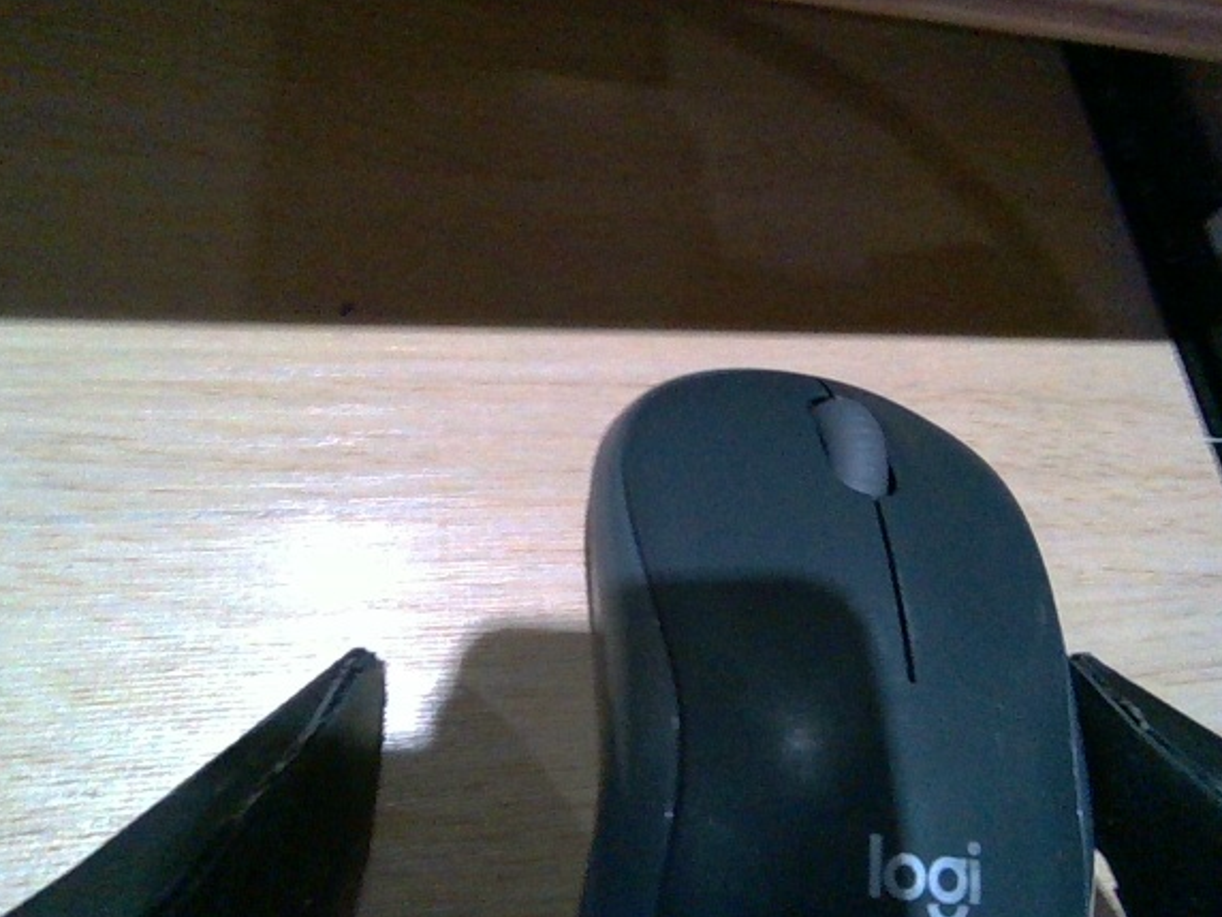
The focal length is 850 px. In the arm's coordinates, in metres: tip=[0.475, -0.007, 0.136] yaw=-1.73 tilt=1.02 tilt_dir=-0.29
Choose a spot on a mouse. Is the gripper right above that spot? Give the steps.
Mouse: at (834, 702)
Going straight down, the gripper lands at: (708, 690)
Gap right in the picture: about 0.007 m
Gap up in the picture: about -0.005 m
Picture right, in the arm's axes = (cos(yaw), sin(yaw)) = (cos(-1.73), sin(-1.73)) = (-0.159, -0.987)
Picture up, in the arm's axes = (-sin(yaw), cos(yaw)) = (0.987, -0.159)
Move = gap right * picture right + gap up * picture up = 0.007 * (-0.159, -0.987) + (-0.005) * (0.987, -0.159) = (-0.006, -0.006) m
Target = tip + move = (0.475, -0.007) + (-0.006, -0.006) = (0.469, -0.013) m
Distance to move = sqrt((-0.006)^2 + (-0.006)^2) = 0.008 m
Lined up (within 0.02 m)? 0.008 < 0.02, so yes
